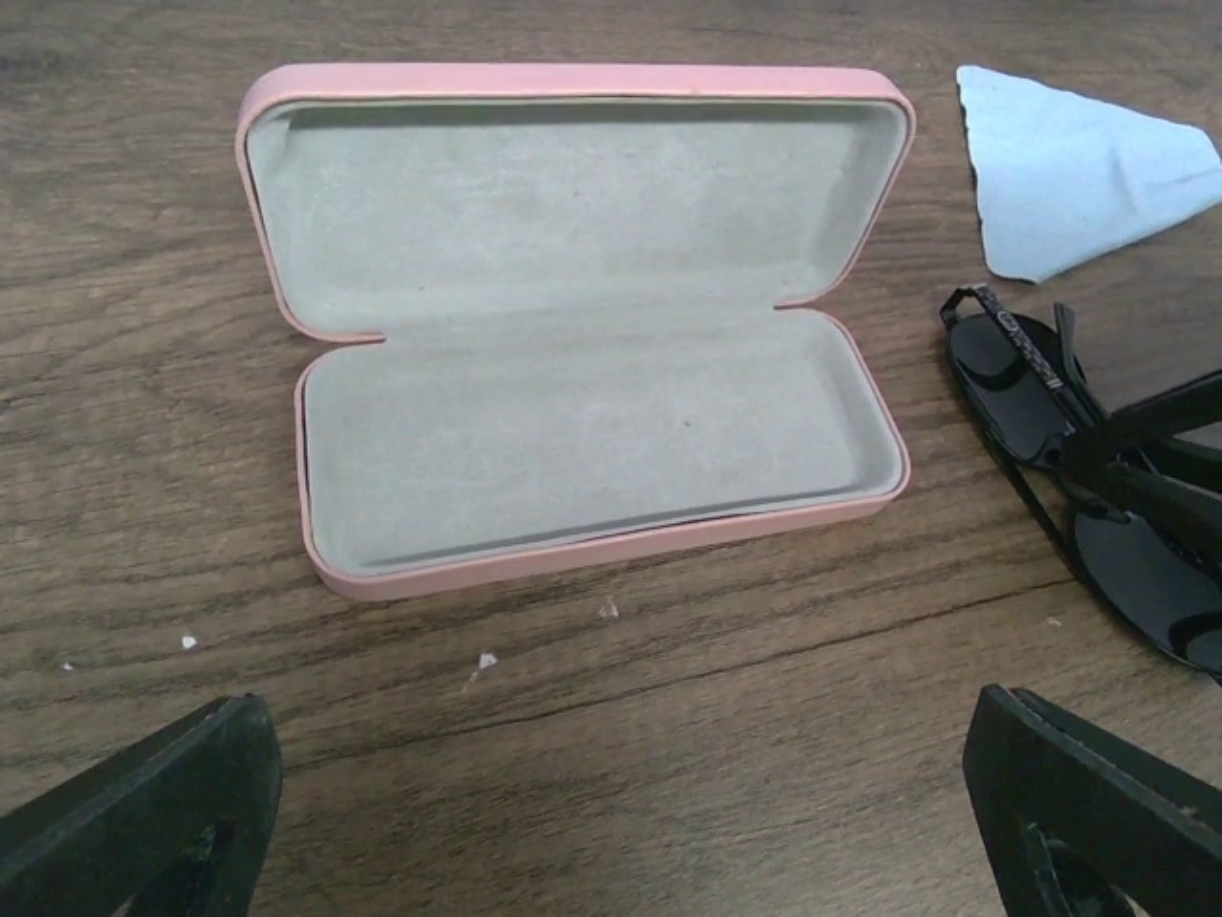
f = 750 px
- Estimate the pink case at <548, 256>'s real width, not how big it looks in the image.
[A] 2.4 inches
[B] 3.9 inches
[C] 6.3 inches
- [C] 6.3 inches
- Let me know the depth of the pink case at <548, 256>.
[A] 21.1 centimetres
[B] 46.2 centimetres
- [A] 21.1 centimetres
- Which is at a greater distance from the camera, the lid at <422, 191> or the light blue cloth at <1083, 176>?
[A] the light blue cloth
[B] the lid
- [A] the light blue cloth
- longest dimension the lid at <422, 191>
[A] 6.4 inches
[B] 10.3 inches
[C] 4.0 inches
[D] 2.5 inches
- [A] 6.4 inches
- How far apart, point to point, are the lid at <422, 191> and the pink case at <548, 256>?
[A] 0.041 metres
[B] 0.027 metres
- [A] 0.041 metres
